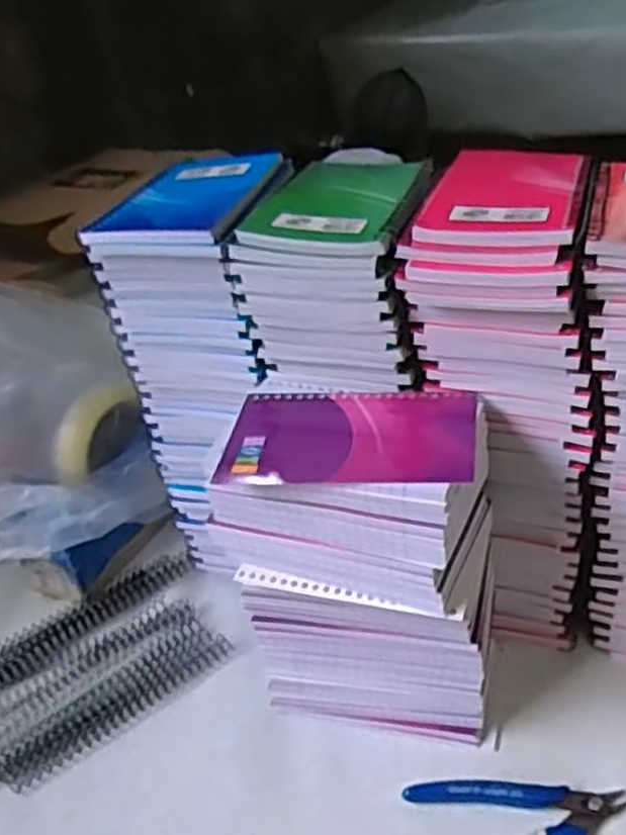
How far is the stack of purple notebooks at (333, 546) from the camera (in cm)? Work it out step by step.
Endpoints: (355, 393), (355, 723)
Physical size ≈ 19.8 cm
Size in pixels = 723 - 393 = 330 px
Focal length ≈ 810 px
Depth = focal length * physical size / size in pixels = 810 * 19.8 / 330 = 48.6 cm
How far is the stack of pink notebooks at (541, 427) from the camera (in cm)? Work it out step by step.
Endpoints: (495, 151), (502, 631)
Physical size ≈ 30.3 cm
Size in pixels = sqrt((502 - 495)^2 + (631 - 151)^2) = 480 px
Depth = focal length * physical size / size in pixels = 810 * 30.3 / 480 = 51.1 cm
